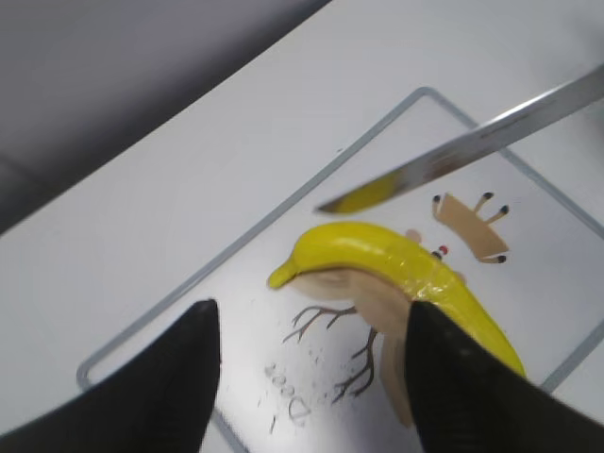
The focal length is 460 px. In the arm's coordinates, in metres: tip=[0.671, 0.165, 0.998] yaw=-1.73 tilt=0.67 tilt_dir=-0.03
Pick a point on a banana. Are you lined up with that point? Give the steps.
Banana: pixel (370, 247)
Going straight down, the gripper lands at: (337, 352)
Gap right in the image ~ 0.023 m
Gap up in the image ~ 0.069 m
Image right, in the arm's axes = (cos(yaw), sin(yaw)) = (cos(-1.73), sin(-1.73)) = (-0.159, -0.987)
Image up, in the arm's axes = (-sin(yaw), cos(yaw)) = (0.987, -0.159)
Move = gap right * image right + gap up * image up = 0.023 * (-0.159, -0.987) + 0.069 * (0.987, -0.159) = (0.064, -0.034) m
New position = tip + move = (0.671, 0.165) + (0.064, -0.034) = (0.735, 0.131) m
Distance to move = sqrt(0.064**2 + (-0.034)**2) = 0.072 m
Lined up (within 0.02 m)? 0.072 >= 0.02, so no
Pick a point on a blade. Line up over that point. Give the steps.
Blade: pixel (521, 122)
Going straight down, the gripper lands at: (337, 352)
Gap right in the image ~ 0.142 m
Gap up in the image ~ 0.173 m
Image right, in the arm's axes = (cos(yaw), sin(yaw)) = (cos(-1.73), sin(-1.73)) = (-0.159, -0.987)
Image up, in the arm's axes = (-sin(yaw), cos(yaw)) = (0.987, -0.159)
Move = gap right * image right + gap up * image up = 0.142 * (-0.159, -0.987) + 0.173 * (0.987, -0.159) = (0.148, -0.168) m
New position = tip + move = (0.671, 0.165) + (0.148, -0.168) = (0.819, -0.003) m
Distance to move = sqrt(0.148**2 + (-0.168)**2) = 0.224 m
Lined up before the move (within 0.02 m)? 0.224 >= 0.02, so no
